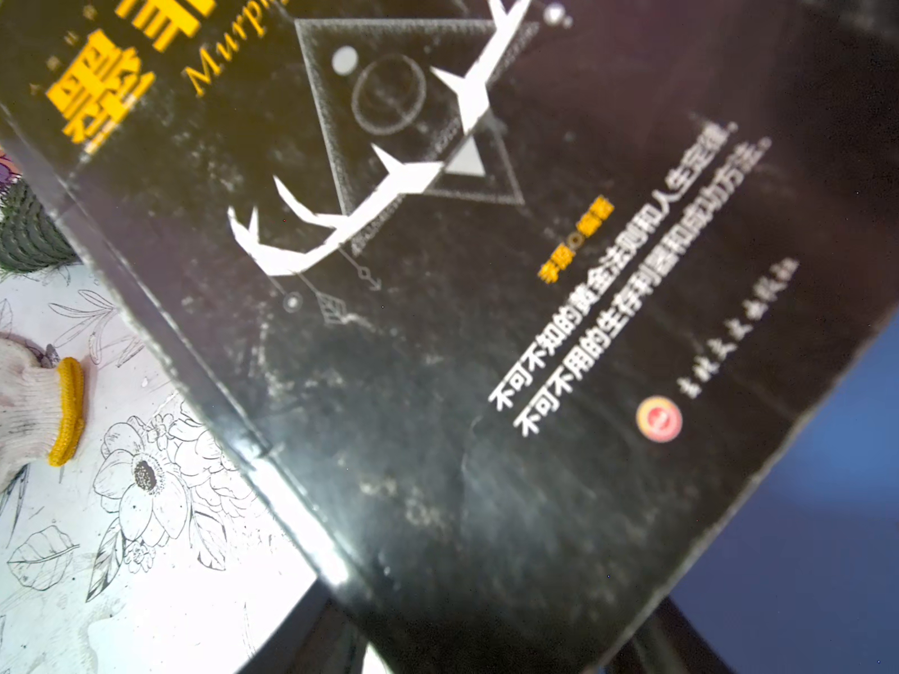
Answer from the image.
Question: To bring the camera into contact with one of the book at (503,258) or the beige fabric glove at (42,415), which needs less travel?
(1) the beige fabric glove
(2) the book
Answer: 2

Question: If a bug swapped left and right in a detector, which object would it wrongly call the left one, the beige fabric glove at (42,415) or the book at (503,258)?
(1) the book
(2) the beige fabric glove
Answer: 1

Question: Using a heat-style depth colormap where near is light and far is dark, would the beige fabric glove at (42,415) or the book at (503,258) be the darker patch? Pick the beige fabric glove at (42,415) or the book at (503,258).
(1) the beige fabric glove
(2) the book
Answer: 1

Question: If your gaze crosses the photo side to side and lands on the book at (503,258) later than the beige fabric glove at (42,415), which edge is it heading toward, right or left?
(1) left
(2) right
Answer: 2

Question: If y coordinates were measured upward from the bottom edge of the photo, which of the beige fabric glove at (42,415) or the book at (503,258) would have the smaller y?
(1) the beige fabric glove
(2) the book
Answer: 1

